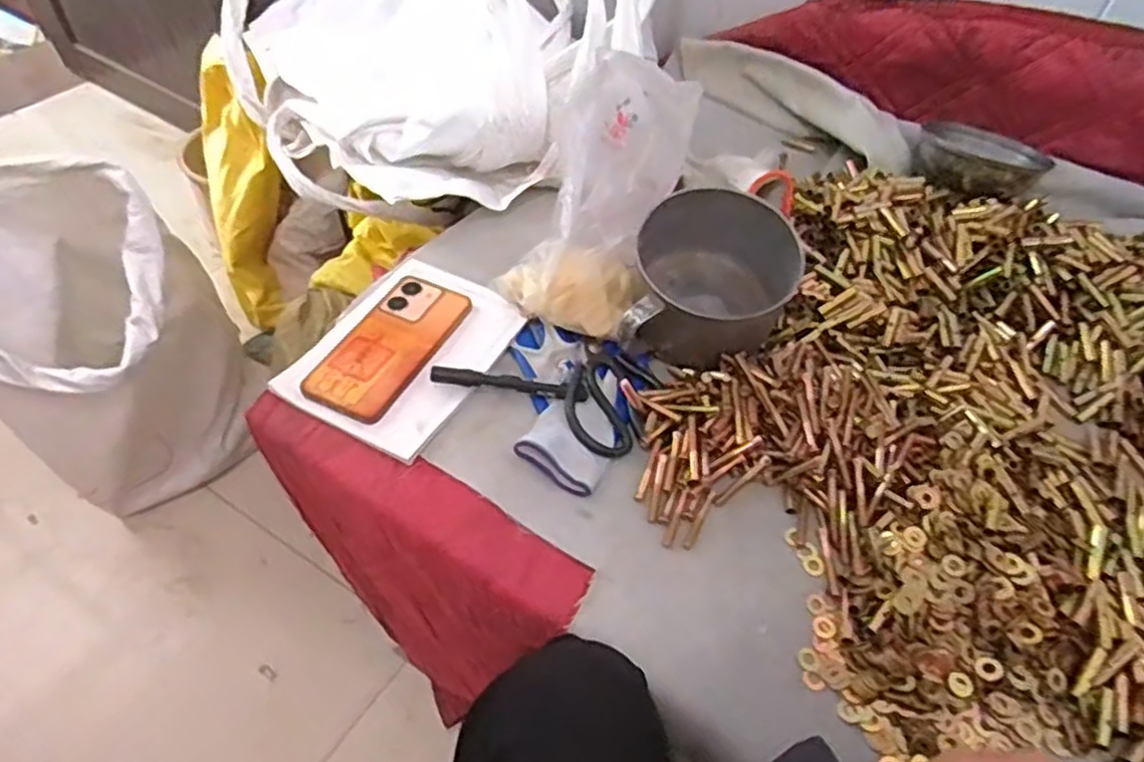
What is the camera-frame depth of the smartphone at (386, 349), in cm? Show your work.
Edge pixels: (438, 285), (333, 410)
Actual size across the view: about 15.1 cm
Size in the image = sqrt((438 - 333)^2 + (410 - 285)^2) = 163 px
Focal length: about 730 px
Depth = focal length * actual size / size in the image = 730 * 15.1 / 163 = 67.6 cm
